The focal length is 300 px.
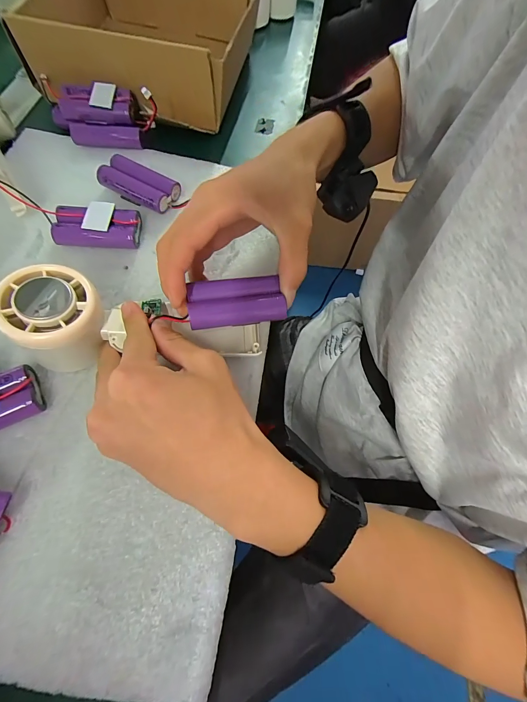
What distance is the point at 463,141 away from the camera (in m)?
0.225

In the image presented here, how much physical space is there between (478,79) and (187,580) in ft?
1.218

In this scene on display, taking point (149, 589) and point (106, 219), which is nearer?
point (149, 589)

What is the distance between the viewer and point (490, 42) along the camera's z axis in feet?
0.623

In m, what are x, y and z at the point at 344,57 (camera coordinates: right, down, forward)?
(0.259, -0.941, 0.977)

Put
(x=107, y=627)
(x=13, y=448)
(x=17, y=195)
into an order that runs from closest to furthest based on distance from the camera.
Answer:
(x=107, y=627), (x=13, y=448), (x=17, y=195)

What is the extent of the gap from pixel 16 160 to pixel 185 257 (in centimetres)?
25.7

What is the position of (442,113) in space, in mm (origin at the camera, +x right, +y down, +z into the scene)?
(143, -189, 243)

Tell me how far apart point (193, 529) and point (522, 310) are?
0.233 metres

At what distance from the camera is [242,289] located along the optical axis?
215 millimetres

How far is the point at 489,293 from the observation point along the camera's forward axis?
18.9cm

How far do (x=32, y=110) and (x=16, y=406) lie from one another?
1.174ft

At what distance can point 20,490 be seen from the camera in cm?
18.6

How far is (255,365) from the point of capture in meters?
0.235

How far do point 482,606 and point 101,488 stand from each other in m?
0.239

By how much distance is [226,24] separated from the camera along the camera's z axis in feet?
1.308

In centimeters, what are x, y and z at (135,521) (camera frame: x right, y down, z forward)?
(-7.9, 10.6, 19.0)

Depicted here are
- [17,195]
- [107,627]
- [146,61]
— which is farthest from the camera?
[146,61]

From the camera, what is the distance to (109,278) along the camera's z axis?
257 millimetres

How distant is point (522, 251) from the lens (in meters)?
0.168

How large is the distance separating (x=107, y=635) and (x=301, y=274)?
0.240m

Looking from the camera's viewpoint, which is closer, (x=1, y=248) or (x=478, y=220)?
(x=478, y=220)

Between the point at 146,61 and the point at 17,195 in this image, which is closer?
the point at 17,195
